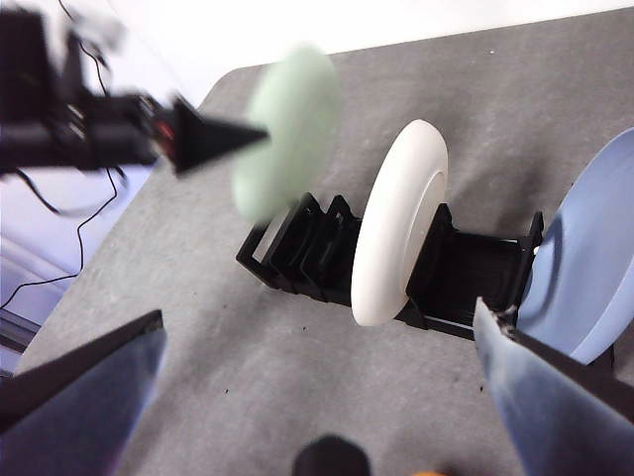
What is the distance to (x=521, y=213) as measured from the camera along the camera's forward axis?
49.4 cm

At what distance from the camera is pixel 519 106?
0.577m

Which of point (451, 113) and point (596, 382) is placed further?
point (451, 113)

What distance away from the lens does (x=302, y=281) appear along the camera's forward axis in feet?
1.829

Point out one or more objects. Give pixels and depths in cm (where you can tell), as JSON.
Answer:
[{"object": "plate", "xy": [288, 130], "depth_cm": 40.0}, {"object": "rack", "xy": [308, 249]}]

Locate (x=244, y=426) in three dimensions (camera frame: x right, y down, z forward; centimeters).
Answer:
(-9.1, 21.5, 50.7)

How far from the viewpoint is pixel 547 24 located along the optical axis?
636mm

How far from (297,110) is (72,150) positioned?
184mm

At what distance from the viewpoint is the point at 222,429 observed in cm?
51.9

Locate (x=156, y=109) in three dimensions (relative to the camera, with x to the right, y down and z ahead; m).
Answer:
(-0.131, -0.098, 0.347)

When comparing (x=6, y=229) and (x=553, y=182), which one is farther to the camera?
(x=6, y=229)

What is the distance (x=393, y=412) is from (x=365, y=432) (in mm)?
35

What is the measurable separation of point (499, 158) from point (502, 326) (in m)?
0.476

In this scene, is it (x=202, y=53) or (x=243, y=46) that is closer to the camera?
(x=243, y=46)

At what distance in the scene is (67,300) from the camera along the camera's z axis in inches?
33.03

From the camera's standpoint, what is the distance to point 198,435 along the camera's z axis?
530 millimetres

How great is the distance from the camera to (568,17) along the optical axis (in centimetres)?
62.4

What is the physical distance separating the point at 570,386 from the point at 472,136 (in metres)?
0.543
